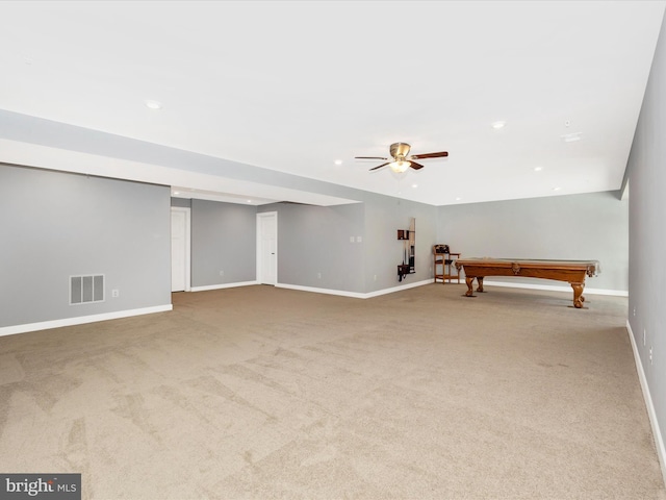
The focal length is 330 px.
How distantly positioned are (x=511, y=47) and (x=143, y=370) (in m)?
3.89

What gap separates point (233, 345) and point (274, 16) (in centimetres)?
328

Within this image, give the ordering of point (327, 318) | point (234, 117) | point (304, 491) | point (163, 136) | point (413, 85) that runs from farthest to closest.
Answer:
point (327, 318), point (163, 136), point (234, 117), point (413, 85), point (304, 491)

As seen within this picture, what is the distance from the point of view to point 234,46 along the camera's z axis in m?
2.01

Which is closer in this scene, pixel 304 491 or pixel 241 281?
pixel 304 491

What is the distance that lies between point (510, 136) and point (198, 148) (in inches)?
145

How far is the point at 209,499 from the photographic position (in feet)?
5.00

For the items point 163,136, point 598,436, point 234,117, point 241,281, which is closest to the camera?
point 598,436

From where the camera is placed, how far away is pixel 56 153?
11.1ft

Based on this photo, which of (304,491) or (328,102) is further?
(328,102)

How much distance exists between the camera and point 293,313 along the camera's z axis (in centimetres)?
562

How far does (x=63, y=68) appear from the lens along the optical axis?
2.27 m

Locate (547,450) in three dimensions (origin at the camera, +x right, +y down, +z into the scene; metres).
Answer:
(1.24, 1.15, 1.89)

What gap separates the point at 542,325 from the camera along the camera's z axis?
4785 millimetres

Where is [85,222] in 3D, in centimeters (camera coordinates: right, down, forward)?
(-372, -42, 495)

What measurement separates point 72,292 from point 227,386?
144 inches

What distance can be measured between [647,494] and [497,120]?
292 centimetres

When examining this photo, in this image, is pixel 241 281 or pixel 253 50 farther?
pixel 241 281

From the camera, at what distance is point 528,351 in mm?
3637

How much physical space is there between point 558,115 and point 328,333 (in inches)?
136

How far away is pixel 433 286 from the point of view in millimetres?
8891

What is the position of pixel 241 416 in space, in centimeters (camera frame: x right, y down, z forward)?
(-63, 114, 227)

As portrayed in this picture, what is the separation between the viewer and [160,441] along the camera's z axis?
198cm
